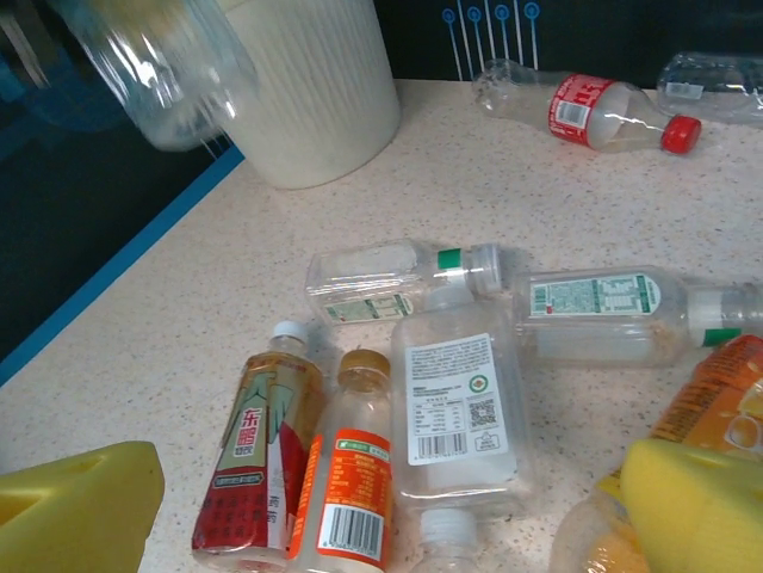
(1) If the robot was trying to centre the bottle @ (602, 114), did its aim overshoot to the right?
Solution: No.
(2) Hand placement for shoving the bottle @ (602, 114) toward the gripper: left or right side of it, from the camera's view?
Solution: Right.
